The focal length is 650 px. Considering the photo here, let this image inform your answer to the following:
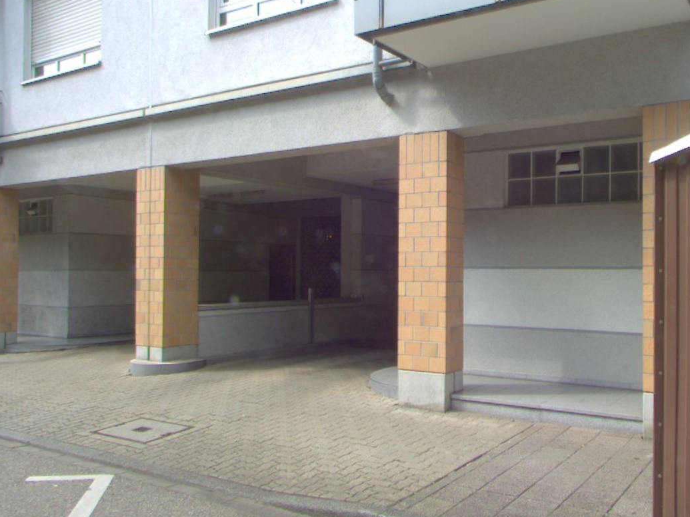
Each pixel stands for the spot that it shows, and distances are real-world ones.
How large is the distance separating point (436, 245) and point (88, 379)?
528 centimetres

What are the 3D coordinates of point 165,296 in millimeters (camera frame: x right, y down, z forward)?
(-2436, 503, 9502)

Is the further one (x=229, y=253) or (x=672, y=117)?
(x=229, y=253)

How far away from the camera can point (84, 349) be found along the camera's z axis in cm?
1190

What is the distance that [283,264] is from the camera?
18092 millimetres

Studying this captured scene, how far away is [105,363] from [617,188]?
7711 mm

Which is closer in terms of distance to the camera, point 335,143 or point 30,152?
point 335,143

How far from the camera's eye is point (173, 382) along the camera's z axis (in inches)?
347

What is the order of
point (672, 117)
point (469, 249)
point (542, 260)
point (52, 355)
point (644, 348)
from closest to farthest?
point (672, 117)
point (644, 348)
point (542, 260)
point (469, 249)
point (52, 355)

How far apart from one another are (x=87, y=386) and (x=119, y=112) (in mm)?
3861

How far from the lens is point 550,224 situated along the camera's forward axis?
7.29m

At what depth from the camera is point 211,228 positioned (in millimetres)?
15987

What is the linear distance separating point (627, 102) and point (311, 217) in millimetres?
11556

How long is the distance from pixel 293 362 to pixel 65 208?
245 inches

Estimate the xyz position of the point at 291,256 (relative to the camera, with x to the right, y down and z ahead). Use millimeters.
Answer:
(-1413, -52, 18301)

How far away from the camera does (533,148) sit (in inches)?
293

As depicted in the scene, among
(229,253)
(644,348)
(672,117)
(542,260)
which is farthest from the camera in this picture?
(229,253)

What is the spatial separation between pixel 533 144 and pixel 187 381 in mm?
5255

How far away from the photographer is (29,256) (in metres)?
14.3

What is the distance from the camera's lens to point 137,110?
31.8 ft

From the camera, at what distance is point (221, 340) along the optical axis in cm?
1030

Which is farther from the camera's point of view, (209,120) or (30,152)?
(30,152)

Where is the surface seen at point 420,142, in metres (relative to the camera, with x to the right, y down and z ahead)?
(0.81, -1.18, 6.88)
